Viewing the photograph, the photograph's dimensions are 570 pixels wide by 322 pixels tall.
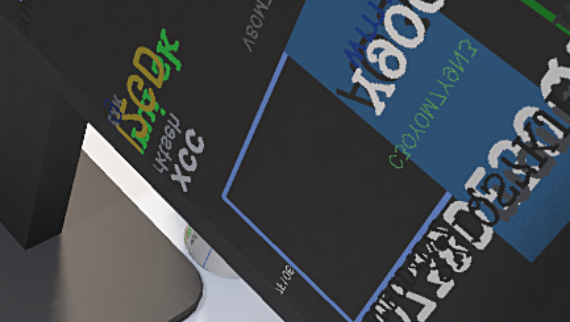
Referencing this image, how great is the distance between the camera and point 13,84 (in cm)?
39.7

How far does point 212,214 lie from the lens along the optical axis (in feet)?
1.034

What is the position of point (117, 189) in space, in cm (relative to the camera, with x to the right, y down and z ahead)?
(-10.4, 1.8, 50.7)

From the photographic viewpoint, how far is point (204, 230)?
0.323m

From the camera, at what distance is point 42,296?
434 millimetres

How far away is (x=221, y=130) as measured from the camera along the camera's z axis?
29.5cm

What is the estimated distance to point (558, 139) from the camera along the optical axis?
0.703 feet

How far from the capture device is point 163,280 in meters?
0.470

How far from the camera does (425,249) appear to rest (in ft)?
0.833

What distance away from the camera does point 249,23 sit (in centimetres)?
26.9

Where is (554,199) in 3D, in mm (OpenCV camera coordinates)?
(70, 10, 221)
